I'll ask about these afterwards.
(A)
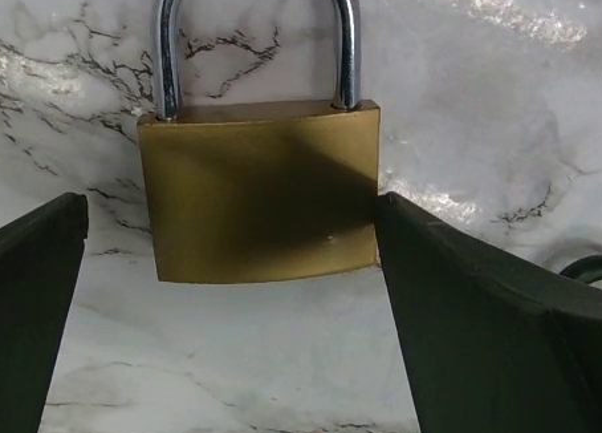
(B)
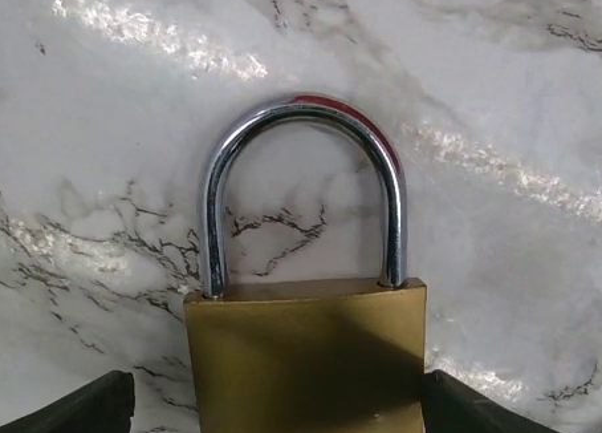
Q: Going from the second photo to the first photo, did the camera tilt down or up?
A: down
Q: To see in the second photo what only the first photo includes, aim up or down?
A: down
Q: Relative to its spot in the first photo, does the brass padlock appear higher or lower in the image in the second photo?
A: lower
